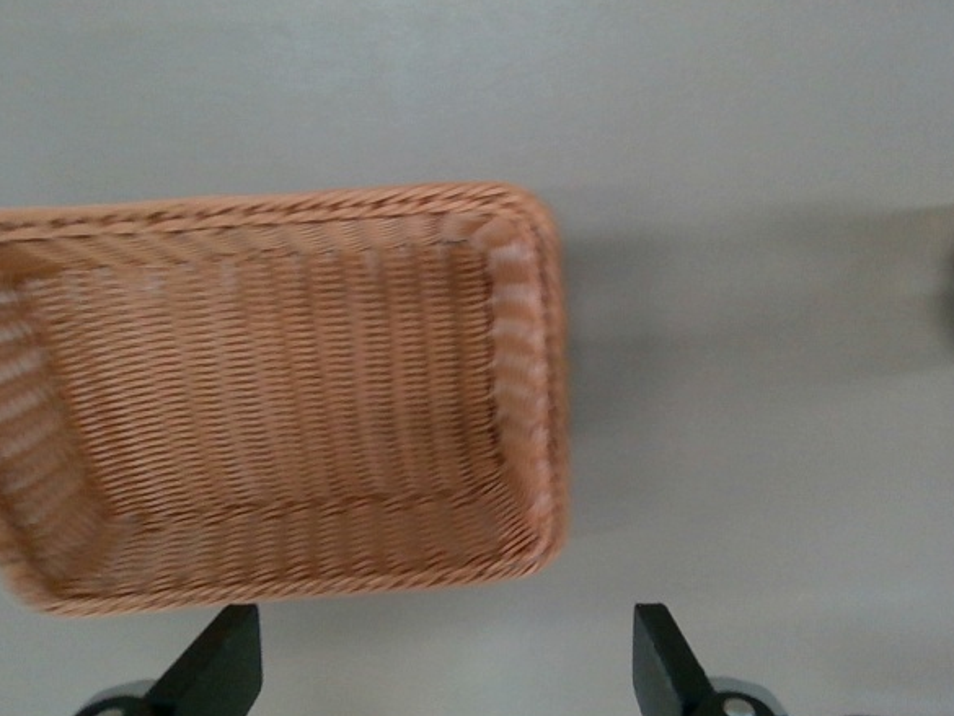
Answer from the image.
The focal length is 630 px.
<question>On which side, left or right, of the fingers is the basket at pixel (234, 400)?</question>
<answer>In the photo, the basket at pixel (234, 400) is found to the left of the gripper.</answer>
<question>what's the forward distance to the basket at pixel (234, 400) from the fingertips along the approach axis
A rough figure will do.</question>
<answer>In the gripper's forward direction, the gap from the tips to the basket at pixel (234, 400) measures 0.24 m.</answer>
